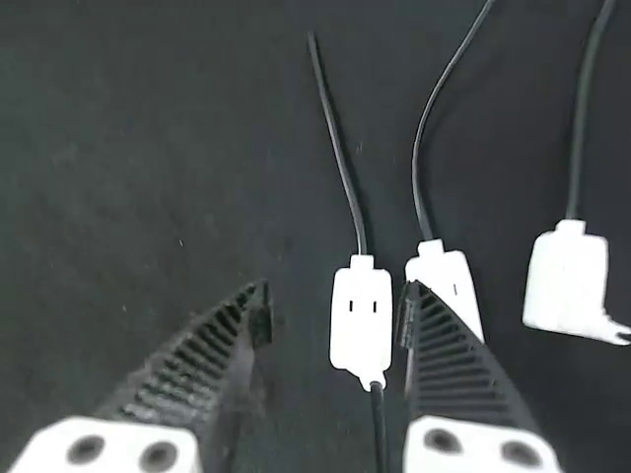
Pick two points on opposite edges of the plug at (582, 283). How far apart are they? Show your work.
Real size ≈ 4.8 cm
Endpoints: (574, 334), (590, 234)
Apparent size = sqrt((590 - 574)^2 + (334 - 234)^2) = 101 px
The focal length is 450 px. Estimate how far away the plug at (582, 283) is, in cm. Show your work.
Distance from the camera = focal length * real size / apparent size = 450 * 4.8 / 101 = 21.4 cm
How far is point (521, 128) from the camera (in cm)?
24.3
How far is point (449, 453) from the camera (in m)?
0.07
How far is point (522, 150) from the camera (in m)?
0.24
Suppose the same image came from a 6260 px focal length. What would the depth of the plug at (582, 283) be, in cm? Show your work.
Distance from the camera = focal length * real size / apparent size = 6260 * 4.8 / 101 = 297.5 cm
